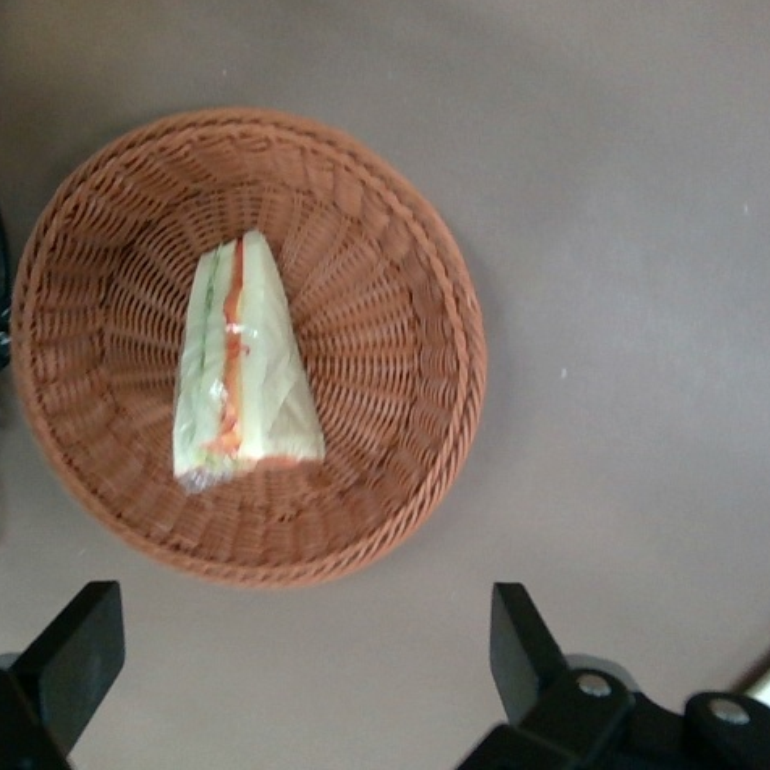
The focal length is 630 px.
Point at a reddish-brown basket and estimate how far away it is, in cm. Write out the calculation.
Location: (384, 308)
Edges: (53, 200), (444, 493)
Apparent size = sqrt((444 - 53)^2 + (493 - 200)^2) = 489 px
Real size ≈ 28.8 cm
Distance = focal length * real size / apparent size = 630 * 28.8 / 489 = 37.1 cm
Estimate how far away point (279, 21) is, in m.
0.376
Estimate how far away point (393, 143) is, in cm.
38.5
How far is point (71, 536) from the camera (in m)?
0.486
